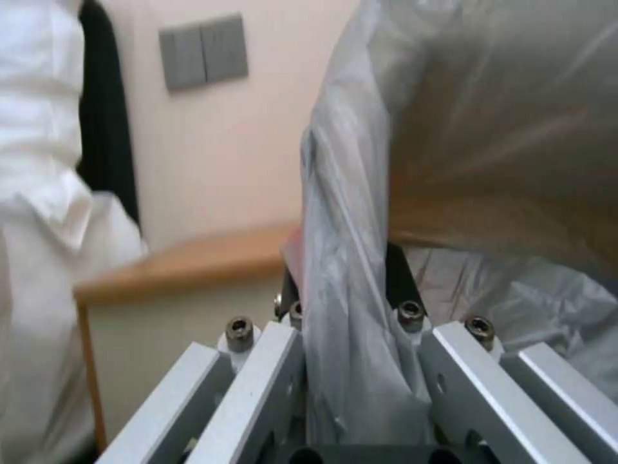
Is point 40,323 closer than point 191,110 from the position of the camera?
Yes

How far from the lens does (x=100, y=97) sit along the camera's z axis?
60.5 cm

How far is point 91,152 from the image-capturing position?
1.973ft

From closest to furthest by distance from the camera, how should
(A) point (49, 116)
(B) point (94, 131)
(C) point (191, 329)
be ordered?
(C) point (191, 329) → (A) point (49, 116) → (B) point (94, 131)

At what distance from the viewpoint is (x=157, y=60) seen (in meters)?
0.645

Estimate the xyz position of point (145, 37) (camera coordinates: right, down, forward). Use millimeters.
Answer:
(-333, -302, 641)

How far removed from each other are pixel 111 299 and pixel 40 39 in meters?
0.387

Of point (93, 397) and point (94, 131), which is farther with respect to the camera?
point (94, 131)

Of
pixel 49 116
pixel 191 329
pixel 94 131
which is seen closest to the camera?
pixel 191 329

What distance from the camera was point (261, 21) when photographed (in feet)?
2.055

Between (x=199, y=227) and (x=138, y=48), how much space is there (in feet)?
0.989

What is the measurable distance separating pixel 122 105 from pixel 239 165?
0.839ft

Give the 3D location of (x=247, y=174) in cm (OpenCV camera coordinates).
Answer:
(-12.9, -9.3, 66.4)

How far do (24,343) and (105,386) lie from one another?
10.3cm

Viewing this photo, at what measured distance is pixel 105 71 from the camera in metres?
0.611

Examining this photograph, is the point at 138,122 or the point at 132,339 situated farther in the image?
the point at 138,122

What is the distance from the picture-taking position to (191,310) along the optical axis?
0.324m

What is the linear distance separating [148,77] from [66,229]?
0.322 m

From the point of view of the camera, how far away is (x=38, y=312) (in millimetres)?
380

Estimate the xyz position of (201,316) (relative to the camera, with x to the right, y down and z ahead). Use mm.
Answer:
(-110, 63, 324)

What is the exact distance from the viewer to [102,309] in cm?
33.4

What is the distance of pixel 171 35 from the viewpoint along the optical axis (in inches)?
24.97

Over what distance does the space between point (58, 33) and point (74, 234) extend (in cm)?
27.0
